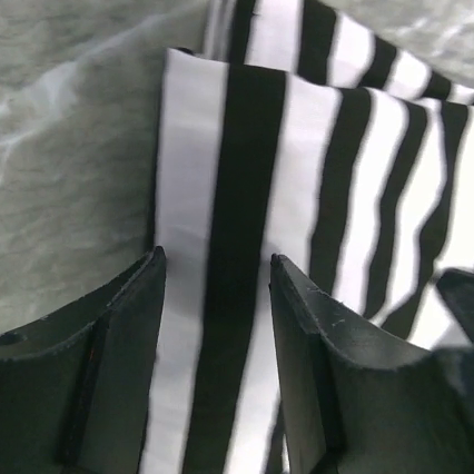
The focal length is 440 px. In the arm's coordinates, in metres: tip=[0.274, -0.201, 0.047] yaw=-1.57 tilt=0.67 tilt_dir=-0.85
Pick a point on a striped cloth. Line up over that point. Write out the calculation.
Striped cloth: pixel (316, 146)
Spot straight below the gripper: (213, 258)
Offset right in the image ≈ 0.039 m
Offset up in the image ≈ 0.035 m
Image right, in the arm's axes = (cos(yaw), sin(yaw)) = (cos(-1.57), sin(-1.57)) = (0.001, -1.000)
Image up, in the arm's axes = (-sin(yaw), cos(yaw)) = (1.000, 0.001)
Move = offset right · image right + offset up · image up = 0.039 · (0.001, -1.000) + 0.035 · (1.000, 0.001) = (0.035, -0.039) m
Target = tip + move = (0.274, -0.201) + (0.035, -0.039) = (0.309, -0.240) m
Length of the move = √(0.035² + (-0.039)²) = 0.052 m
Already lined up (within 0.02 m)? 0.052 ≥ 0.02, so no
